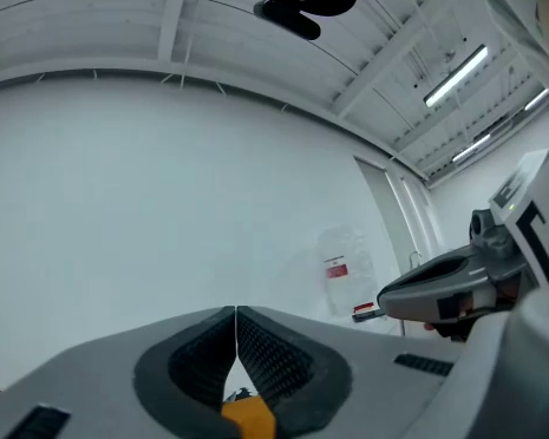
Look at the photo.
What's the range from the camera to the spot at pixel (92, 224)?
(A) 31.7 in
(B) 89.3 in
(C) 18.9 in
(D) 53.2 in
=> C
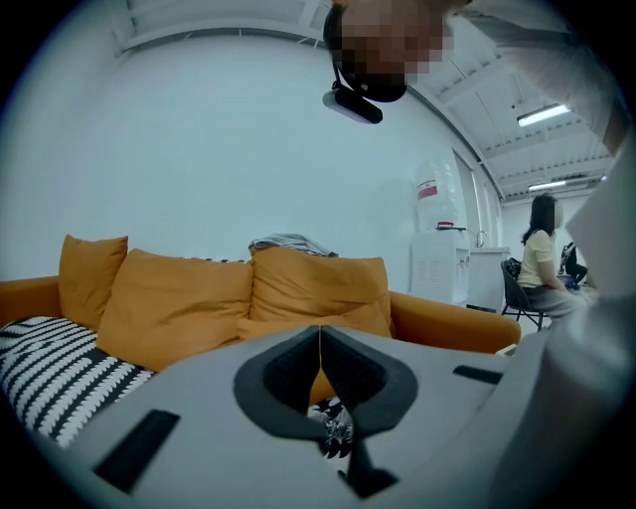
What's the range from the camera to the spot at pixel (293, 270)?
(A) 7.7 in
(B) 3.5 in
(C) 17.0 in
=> C
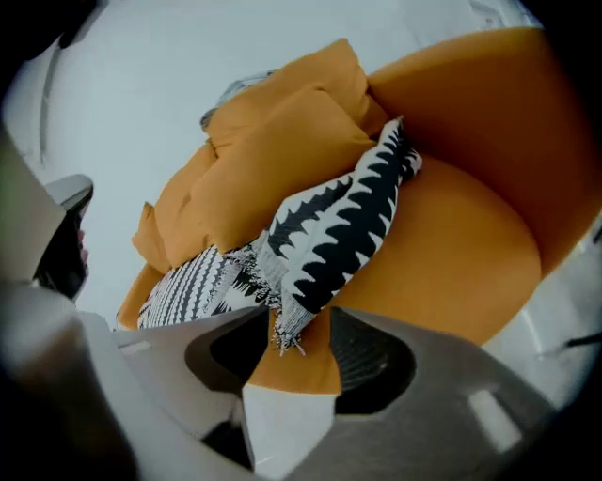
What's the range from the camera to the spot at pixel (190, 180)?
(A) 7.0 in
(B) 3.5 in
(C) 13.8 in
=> C
